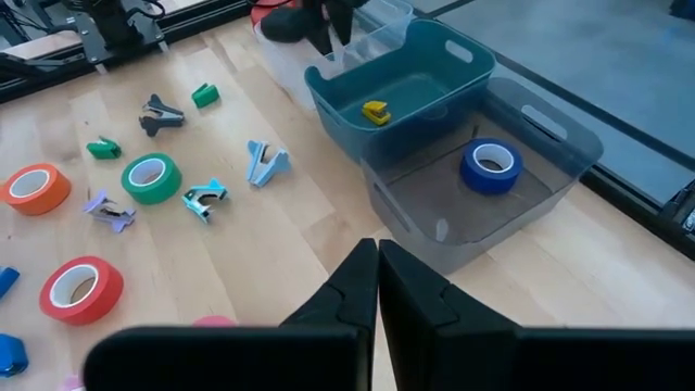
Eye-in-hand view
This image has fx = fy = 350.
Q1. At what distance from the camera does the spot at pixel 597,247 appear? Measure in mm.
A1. The range from the camera to the spot at pixel 597,247 is 346mm.

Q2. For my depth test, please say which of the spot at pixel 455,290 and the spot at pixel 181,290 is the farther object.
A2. Between the spot at pixel 455,290 and the spot at pixel 181,290, the greater distance from the camera belongs to the spot at pixel 181,290.

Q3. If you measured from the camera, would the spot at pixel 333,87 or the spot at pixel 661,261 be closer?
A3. In the depth comparison of the spot at pixel 333,87 and the spot at pixel 661,261, the closer one is the spot at pixel 661,261.

